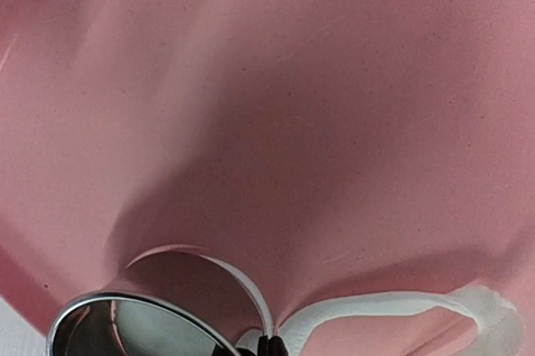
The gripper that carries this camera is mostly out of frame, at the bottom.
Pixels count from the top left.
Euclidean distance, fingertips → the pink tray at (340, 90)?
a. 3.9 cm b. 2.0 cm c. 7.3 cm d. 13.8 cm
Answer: c
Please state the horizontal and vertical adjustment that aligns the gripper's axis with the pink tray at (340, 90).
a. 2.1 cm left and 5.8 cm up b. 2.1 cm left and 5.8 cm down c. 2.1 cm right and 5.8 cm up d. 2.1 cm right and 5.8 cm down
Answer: c
